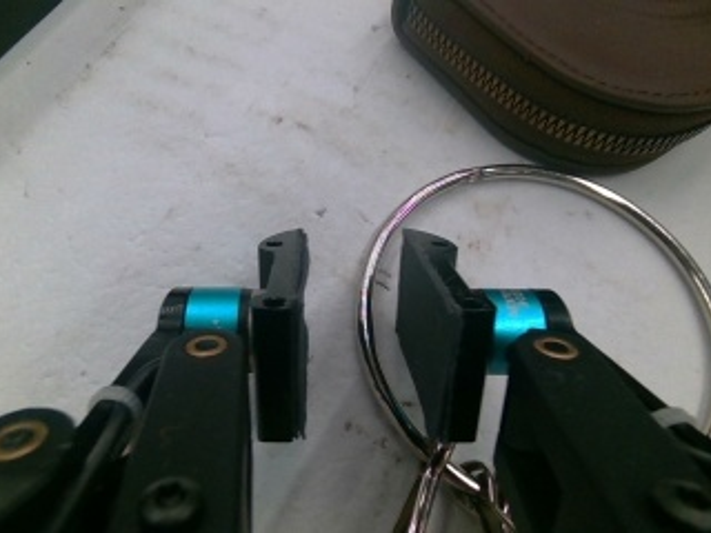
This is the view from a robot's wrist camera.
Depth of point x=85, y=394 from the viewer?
0.098 metres
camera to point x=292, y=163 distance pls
0.127 metres
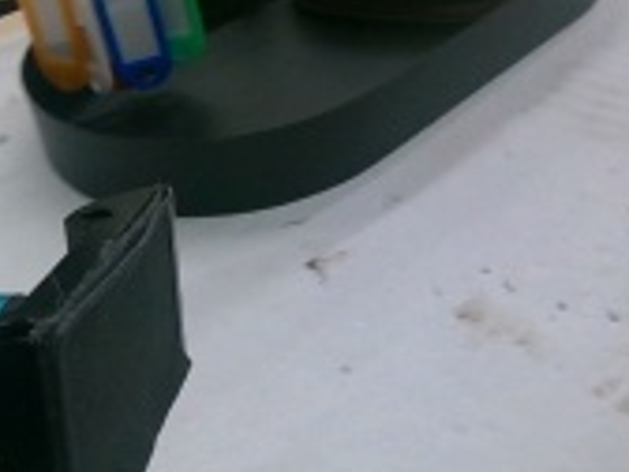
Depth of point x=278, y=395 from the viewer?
0.212 metres
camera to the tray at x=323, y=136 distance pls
0.269 metres
